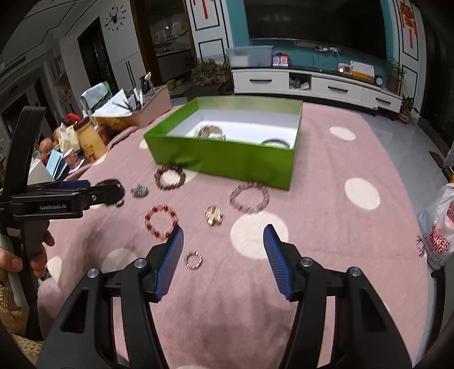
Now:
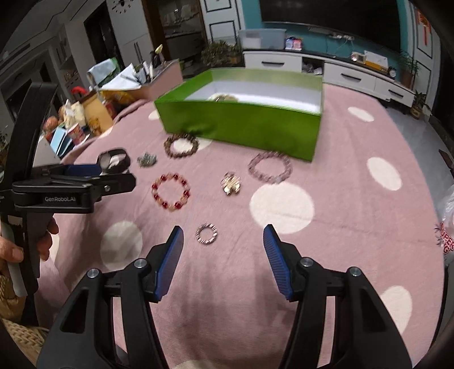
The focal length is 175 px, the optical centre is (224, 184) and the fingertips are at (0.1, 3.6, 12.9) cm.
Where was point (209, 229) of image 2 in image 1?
[196, 256]
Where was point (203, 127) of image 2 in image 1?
[190, 159]
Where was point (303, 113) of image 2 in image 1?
[279, 149]
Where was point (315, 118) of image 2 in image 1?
[289, 152]
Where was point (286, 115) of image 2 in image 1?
[262, 150]
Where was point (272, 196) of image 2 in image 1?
[250, 225]
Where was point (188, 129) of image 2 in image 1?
[176, 161]
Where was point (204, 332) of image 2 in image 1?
[195, 344]
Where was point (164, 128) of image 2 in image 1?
[154, 159]
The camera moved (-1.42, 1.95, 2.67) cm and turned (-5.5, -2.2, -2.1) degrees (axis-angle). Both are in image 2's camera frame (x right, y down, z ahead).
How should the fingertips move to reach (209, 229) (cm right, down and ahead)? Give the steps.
Match in image 1: (196, 256)
Lens distortion: small
Without the rotation = (196, 256) rotated by (5.5, 2.2, 2.1) degrees = (201, 236)
Parallax in x = 201 - 209 = -8 px, too small to triangulate
Depth by eye ≈ 18.1 cm
Right of the camera = (x - centre x) · depth / focal length = (209 - 224) · 18.1 / 175 = -1.6 cm
Down from the camera = (y - centre y) · depth / focal length = (229 - 184) · 18.1 / 175 = 4.7 cm
From the fingertips = (right, down, depth) - fingertips = (-1.6, 4.7, 18.1) - (0.1, 3.6, 12.9) = (-1.7, 1.1, 5.2) cm
Would the fingertips close on that exact spot? no
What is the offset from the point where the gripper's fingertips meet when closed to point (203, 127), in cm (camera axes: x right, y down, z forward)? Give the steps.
Match in image 1: (190, 159)
Lens distortion: too large to triangulate
Depth by eye ≈ 26.9 cm
Right of the camera ≈ -3.3 cm
Down from the camera ≈ -9.1 cm
From the fingertips = (right, down, depth) - fingertips = (-3.3, -9.1, 26.9) - (0.1, 3.6, 12.9) = (-3.4, -12.7, 14.0) cm
Would the fingertips close on that exact spot? no
